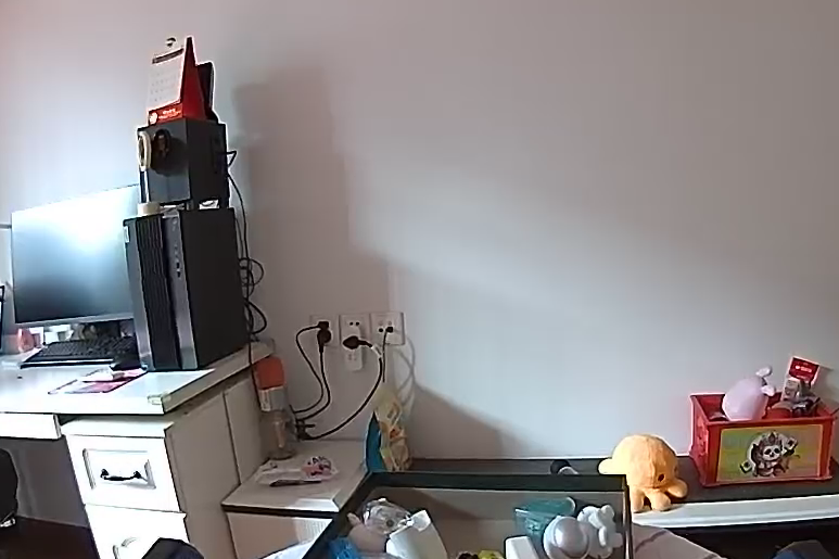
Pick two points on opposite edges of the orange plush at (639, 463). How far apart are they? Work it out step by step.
Real size: about 18.0 cm
Edges: (621, 440), (672, 507)
Apparent size = sqrt((672 - 621)^2 + (507 - 440)^2) = 84 px
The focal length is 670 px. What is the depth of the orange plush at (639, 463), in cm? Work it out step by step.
Depth = focal length * real size / apparent size = 670 * 18.0 / 84 = 143.6 cm
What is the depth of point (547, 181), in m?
1.553
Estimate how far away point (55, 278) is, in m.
1.597
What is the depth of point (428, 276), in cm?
162.9
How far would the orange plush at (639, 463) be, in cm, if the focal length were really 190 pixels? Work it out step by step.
Depth = focal length * real size / apparent size = 190 * 18.0 / 84 = 40.7 cm
